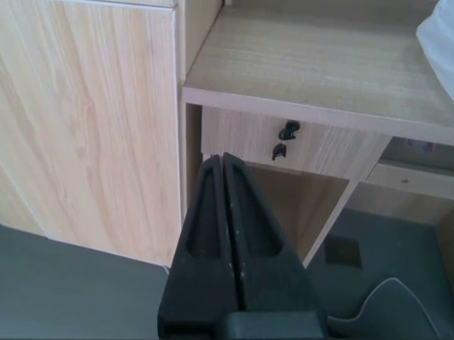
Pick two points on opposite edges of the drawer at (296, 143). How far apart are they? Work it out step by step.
Real size: about 29.8 cm
Endpoints: (203, 128), (378, 158)
Size in the image = sqrt((378 - 203)^2 + (158 - 128)^2) = 178 px
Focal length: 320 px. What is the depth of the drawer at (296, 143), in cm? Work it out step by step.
Distance = focal length * real size / size in the image = 320 * 29.8 / 178 = 53.6 cm
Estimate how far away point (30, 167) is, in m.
0.733
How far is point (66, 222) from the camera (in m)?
0.891
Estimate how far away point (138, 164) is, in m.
0.644
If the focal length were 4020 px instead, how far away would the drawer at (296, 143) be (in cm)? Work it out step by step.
Distance = focal length * real size / size in the image = 4020 * 29.8 / 178 = 673.0 cm
